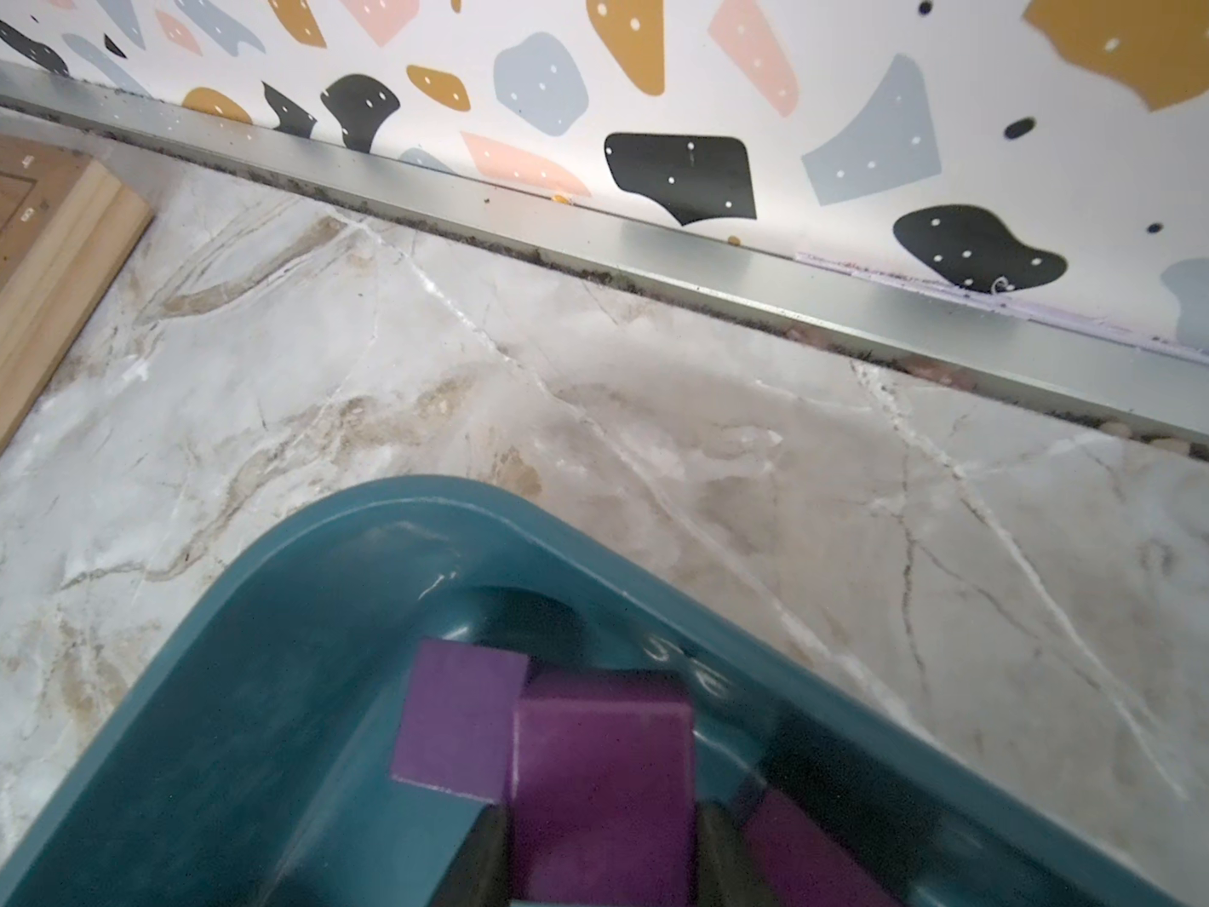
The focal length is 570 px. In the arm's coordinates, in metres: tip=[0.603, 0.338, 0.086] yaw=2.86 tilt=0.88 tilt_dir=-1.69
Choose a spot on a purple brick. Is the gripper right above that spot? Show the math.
Purple brick: pixel (601, 729)
Spot straight below the gripper: (607, 833)
Error right in the picture ≈ 0.001 m
Error up in the picture ≈ 0.015 m
Picture right, in the arm's axes = (cos(yaw), sin(yaw)) = (cos(2.86), sin(2.86)) = (-0.961, 0.278)
Picture up, in the arm's axes = (-sin(yaw), cos(yaw)) = (-0.278, -0.961)
Move = error right × picture right + error up × picture up = 0.001 × (-0.961, 0.278) + 0.015 × (-0.278, -0.961) = (-0.005, -0.014) m
New position = tip + move = (0.603, 0.338) + (-0.005, -0.014) = (0.598, 0.324) m
Distance to move = √((-0.005)² + (-0.014)²) = 0.015 m
Lined up (within 0.02 m)? 0.015 < 0.02, so yes
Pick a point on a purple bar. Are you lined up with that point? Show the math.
Purple bar: pixel (454, 747)
Spot straight below the gripper: (607, 833)
Error right in the picture ≈ -0.040 m
Error up in the picture ≈ 0.013 m
Picture right, in the arm's axes = (cos(yaw), sin(yaw)) = (cos(2.86), sin(2.86)) = (-0.961, 0.278)
Picture up, in the arm's axes = (-sin(yaw), cos(yaw)) = (-0.278, -0.961)
Move = error right × picture right + error up × picture up = -0.040 × (-0.961, 0.278) + 0.013 × (-0.278, -0.961) = (0.035, -0.024) m
New position = tip + move = (0.603, 0.338) + (0.035, -0.024) = (0.638, 0.314) m
Distance to move = √(0.035² + (-0.024)²) = 0.042 m
Lined up (within 0.02 m)? 0.042 ≥ 0.02, so no
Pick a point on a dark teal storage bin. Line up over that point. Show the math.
Dark teal storage bin: pixel (220, 875)
Spot straight below the gripper: (607, 833)
Error right in the picture ≈ -0.103 m
Error up in the picture ≈ -0.014 m
Picture right, in the arm's axes = (cos(yaw), sin(yaw)) = (cos(2.86), sin(2.86)) = (-0.961, 0.278)
Picture up, in the arm's axes = (-sin(yaw), cos(yaw)) = (-0.278, -0.961)
Move = error right × picture right + error up × picture up = -0.103 × (-0.961, 0.278) + (-0.014) × (-0.278, -0.961) = (0.103, -0.015) m
New position = tip + move = (0.603, 0.338) + (0.103, -0.015) = (0.706, 0.323) m
Distance to move = √(0.103² + (-0.015)²) = 0.104 m
Lined up already (within 0.02 m)? 0.104 ≥ 0.02, so no
